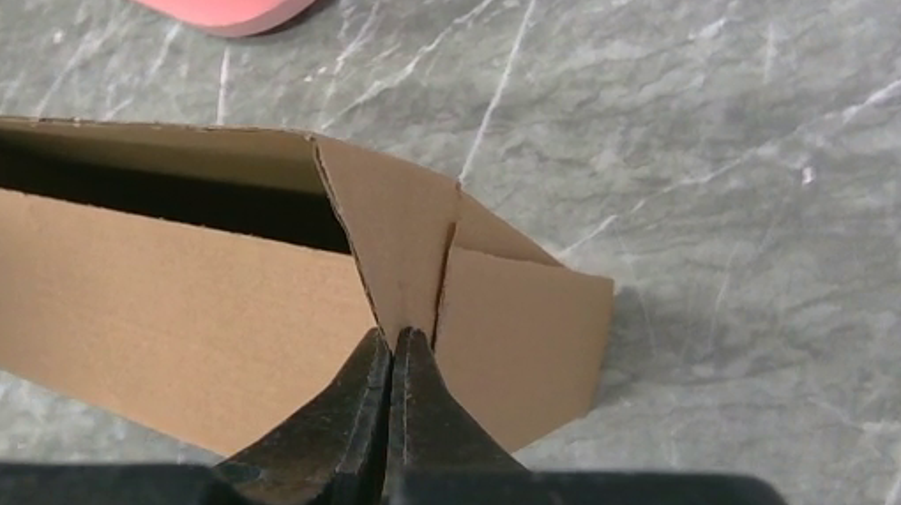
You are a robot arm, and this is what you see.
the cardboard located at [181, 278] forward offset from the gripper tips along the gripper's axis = 3.7 centimeters
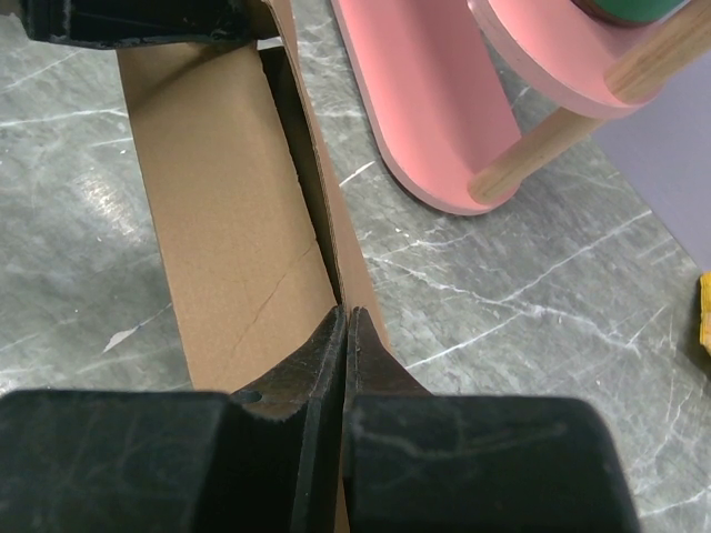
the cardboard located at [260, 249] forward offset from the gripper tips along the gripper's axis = 3.6 centimeters
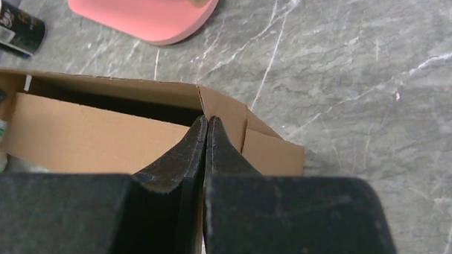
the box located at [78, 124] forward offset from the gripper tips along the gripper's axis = 4.6 centimeters
